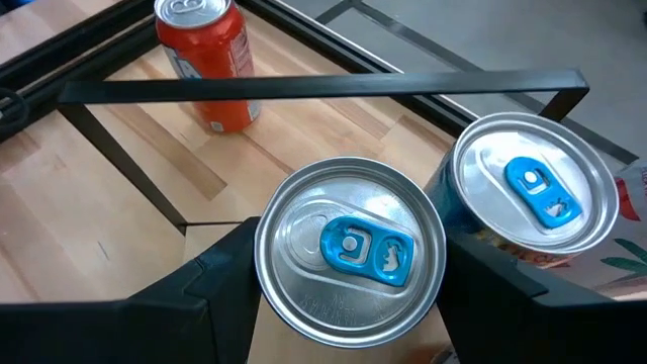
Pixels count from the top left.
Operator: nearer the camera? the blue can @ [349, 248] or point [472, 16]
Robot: The blue can @ [349, 248]
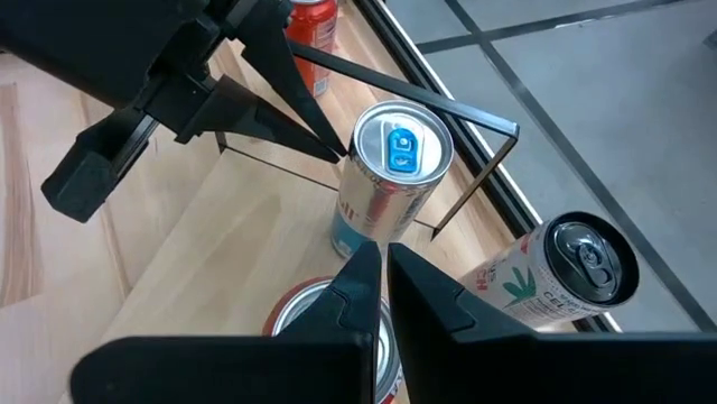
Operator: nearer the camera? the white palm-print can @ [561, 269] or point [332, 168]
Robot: The white palm-print can @ [561, 269]
